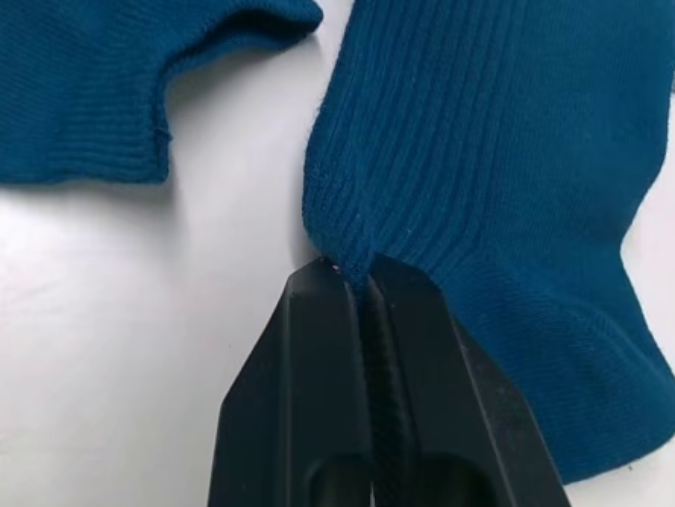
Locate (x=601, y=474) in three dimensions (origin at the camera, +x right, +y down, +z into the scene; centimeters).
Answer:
(5.0, 4.2, 11.9)

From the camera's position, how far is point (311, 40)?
11.3cm

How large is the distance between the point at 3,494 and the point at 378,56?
9.4 centimetres

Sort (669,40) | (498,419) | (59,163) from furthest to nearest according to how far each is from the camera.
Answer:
(669,40) → (59,163) → (498,419)

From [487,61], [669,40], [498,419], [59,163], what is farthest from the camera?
[669,40]

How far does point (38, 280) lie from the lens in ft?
0.298

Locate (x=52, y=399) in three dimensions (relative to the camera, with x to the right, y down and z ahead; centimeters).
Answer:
(-4.3, 2.2, 8.9)

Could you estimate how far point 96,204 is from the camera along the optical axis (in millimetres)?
95

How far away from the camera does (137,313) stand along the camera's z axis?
95 millimetres

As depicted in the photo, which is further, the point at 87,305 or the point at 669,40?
the point at 669,40

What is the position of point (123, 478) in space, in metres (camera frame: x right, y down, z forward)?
(-0.033, 0.034, 0.091)

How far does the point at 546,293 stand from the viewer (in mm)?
110

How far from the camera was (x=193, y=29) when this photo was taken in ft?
0.298

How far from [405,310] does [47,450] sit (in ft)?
0.189

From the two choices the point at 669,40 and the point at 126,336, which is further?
the point at 669,40

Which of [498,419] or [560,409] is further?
[560,409]

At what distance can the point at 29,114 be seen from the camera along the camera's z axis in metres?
0.089

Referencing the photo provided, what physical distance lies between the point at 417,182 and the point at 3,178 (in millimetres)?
69

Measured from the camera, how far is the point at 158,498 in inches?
3.62

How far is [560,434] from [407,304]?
0.166 ft

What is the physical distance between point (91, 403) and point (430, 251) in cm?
6.1

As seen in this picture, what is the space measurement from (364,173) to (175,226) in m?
0.034

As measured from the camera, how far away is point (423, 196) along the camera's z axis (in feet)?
0.352
